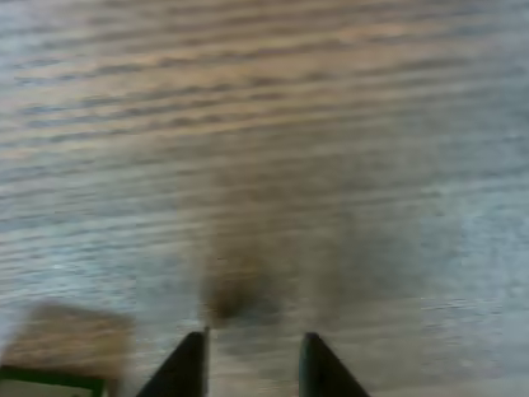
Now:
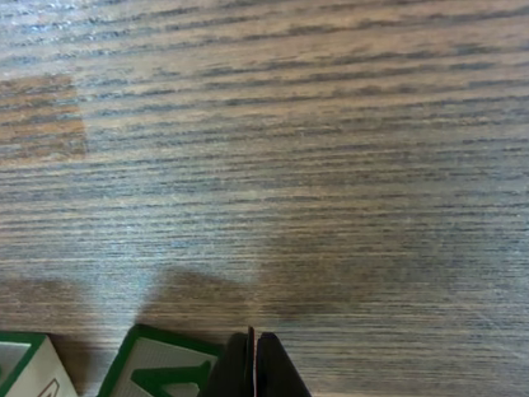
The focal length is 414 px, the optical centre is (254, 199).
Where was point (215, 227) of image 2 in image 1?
[64, 259]
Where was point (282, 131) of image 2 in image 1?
[113, 163]
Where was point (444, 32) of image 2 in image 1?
[241, 68]
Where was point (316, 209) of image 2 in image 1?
[158, 234]
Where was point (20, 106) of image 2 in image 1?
out of view
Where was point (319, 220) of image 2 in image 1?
[164, 244]
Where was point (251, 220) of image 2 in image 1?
[98, 250]
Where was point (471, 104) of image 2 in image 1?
[278, 130]
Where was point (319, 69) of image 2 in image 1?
[136, 104]
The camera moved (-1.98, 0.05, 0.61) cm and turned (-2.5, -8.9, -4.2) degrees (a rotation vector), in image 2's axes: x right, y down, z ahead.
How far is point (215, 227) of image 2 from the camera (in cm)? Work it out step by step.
Match in image 1: (64, 259)
Lens distortion: small
With the camera's turn undone = (64, 259) rotated by (2.5, 8.9, 4.2) degrees = (135, 227)
Shift in x = 135 - 215 = -80 px
Pixels from centre = 135 - 254 = -119 px
Depth = (focal length × move right - pixels from centre × move ahead) / shift = (414 × (-1.98) - (-119) × 0.61) / (-80) = (-819.72 - (-72.59)) / (-80) = -747.13 / (-80) = 9.3 cm
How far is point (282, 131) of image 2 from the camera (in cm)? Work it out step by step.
Match in image 1: (113, 163)
Lens distortion: small
With the camera's turn undone = (113, 163) rotated by (2.5, 8.9, 4.2) degrees = (185, 139)
Shift in x = 185 - 282 = -97 px
Pixels from centre = 185 - 254 = -69 px
Depth = (focal length × move right - pixels from centre × move ahead) / shift = (414 × (-1.98) - (-69) × 0.61) / (-97) = (-819.72 - (-42.09)) / (-97) = -777.63 / (-97) = 8.0 cm
